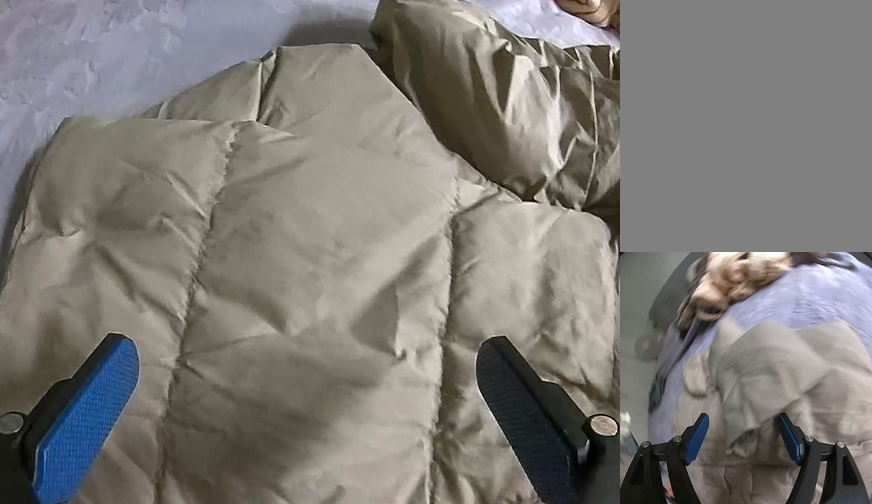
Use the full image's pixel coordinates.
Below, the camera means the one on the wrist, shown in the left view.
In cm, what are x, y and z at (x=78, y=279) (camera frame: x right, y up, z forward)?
(-8.8, -1.2, 13.8)

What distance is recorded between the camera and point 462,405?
0.433ft

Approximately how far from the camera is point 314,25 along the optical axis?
250 mm

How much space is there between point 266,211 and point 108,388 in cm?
8.7

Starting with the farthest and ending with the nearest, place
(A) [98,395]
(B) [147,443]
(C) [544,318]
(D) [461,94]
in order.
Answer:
(D) [461,94] → (C) [544,318] → (B) [147,443] → (A) [98,395]

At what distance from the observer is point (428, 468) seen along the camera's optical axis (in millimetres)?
123

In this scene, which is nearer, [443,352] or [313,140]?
[443,352]

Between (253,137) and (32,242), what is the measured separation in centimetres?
10.4

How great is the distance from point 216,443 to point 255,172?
10.3 centimetres

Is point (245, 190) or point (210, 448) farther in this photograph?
point (245, 190)

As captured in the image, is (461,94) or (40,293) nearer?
(40,293)

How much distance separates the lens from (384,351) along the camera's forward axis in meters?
0.137

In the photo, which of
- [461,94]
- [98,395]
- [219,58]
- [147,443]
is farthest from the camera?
[219,58]

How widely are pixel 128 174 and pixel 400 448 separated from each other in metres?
0.147

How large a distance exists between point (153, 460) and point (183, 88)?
19.5cm

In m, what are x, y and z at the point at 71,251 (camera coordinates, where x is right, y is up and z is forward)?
(-0.094, -0.001, 0.141)

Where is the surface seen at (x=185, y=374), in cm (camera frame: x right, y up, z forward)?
(-4.3, -4.3, 13.3)

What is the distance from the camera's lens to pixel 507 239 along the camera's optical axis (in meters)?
0.158

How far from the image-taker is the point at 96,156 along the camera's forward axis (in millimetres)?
156

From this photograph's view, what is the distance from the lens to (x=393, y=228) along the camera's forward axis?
0.156m

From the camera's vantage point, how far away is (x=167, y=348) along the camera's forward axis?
13.5cm

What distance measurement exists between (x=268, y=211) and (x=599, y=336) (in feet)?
0.517

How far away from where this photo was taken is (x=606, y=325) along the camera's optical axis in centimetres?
15.1
